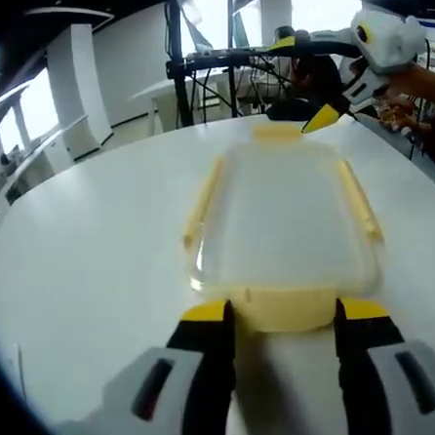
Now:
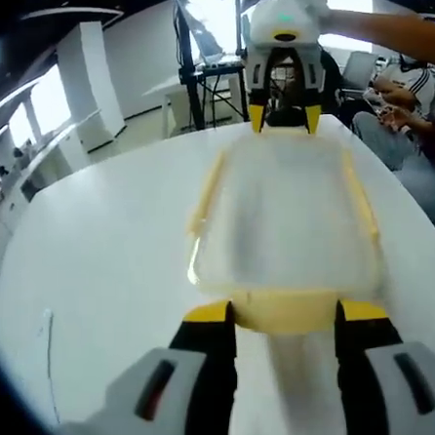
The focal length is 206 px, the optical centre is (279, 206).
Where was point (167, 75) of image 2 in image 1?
[155, 80]
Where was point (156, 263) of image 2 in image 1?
[131, 302]
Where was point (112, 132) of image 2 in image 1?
[98, 139]
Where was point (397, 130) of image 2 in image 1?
[397, 130]
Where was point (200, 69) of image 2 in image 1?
[190, 58]
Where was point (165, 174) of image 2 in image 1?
[145, 175]
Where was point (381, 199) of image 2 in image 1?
[421, 203]
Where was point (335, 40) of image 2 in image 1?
hidden
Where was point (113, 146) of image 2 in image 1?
[100, 153]
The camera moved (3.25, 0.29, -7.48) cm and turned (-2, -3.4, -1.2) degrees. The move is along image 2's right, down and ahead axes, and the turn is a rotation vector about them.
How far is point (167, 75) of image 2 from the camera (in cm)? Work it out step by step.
Match in image 1: (155, 80)
Lens distortion: too large to triangulate
Depth by eye ≈ 322.9 cm
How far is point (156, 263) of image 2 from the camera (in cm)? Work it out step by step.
Match in image 1: (131, 302)
Lens distortion: too large to triangulate
Depth by eye ≈ 20.3 cm
